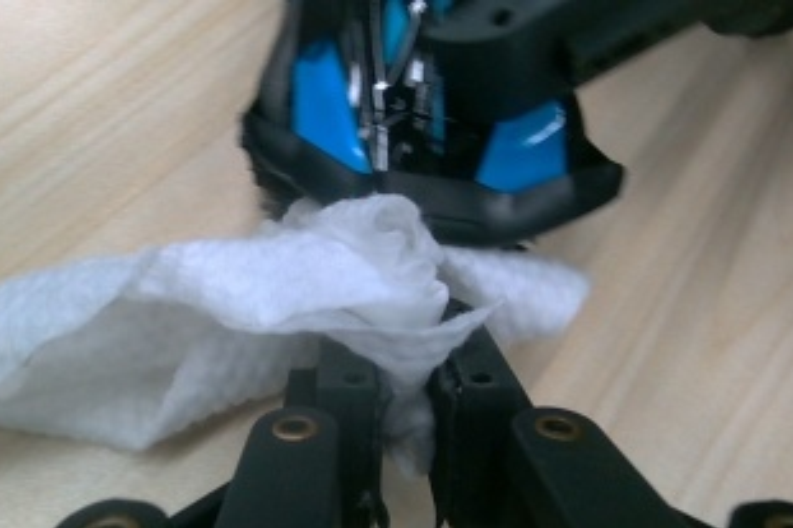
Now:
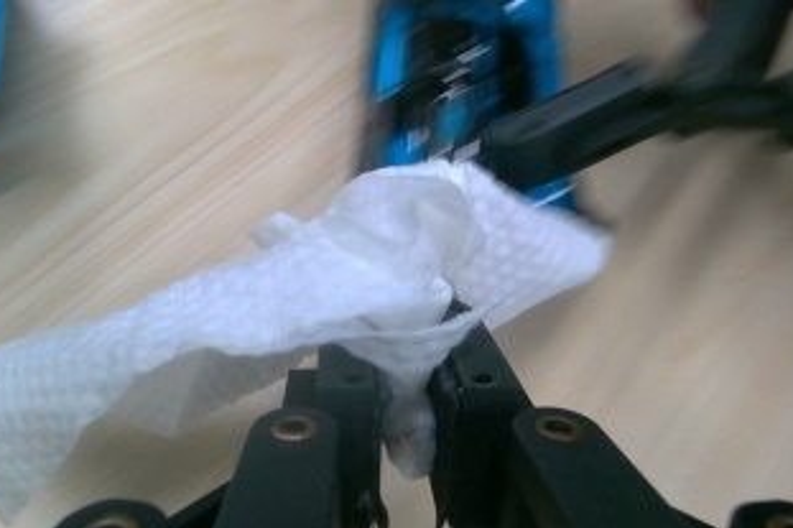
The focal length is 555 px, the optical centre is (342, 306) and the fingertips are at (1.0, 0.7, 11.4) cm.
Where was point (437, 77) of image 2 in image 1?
out of view
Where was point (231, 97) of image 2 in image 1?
[102, 14]
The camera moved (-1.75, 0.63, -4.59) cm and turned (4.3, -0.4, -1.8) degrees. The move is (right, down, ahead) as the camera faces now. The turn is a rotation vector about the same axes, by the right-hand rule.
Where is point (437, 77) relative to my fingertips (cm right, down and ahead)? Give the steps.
Match in image 1: out of view, so can't triangulate
Depth by eye: about 16.4 cm
Right of the camera = (x - centre x) * depth / focal length = (437 - 342) * 16.4 / 555 = 2.8 cm
Down from the camera = (y - centre y) * depth / focal length = (77 - 306) * 16.4 / 555 = -6.8 cm
Offset = (right, down, depth) - fingertips = (2.8, -6.8, 16.4) - (1.0, 0.7, 11.4) = (1.8, -7.5, 5.0) cm
Would the fingertips close on that exact spot? no
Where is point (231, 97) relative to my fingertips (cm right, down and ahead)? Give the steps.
Match in image 1: (102, 14)
Lens distortion: small
Without the rotation = (102, 14) rotated by (-4.3, 0.4, 1.8) degrees = (123, 59)
Parallax in x = 123 - 231 = -108 px
Pixels from centre = 123 - 342 = -219 px
Depth = (focal length * move right - pixels from centre * move ahead) / parallax = (555 * (-1.75) - (-219) * (-4.59)) / (-108) = (-971.25 - 1005.21) / (-108) = -1976.46 / (-108) = 18.3 cm
Right of the camera = (x - centre x) * depth / focal length = (231 - 342) * 18.3 / 555 = -3.7 cm
Down from the camera = (y - centre y) * depth / focal length = (97 - 306) * 18.3 / 555 = -6.9 cm
Offset = (right, down, depth) - fingertips = (-3.7, -6.9, 18.3) - (1.0, 0.7, 11.4) = (-4.7, -7.6, 6.9) cm
Would the fingertips close on that exact spot? no
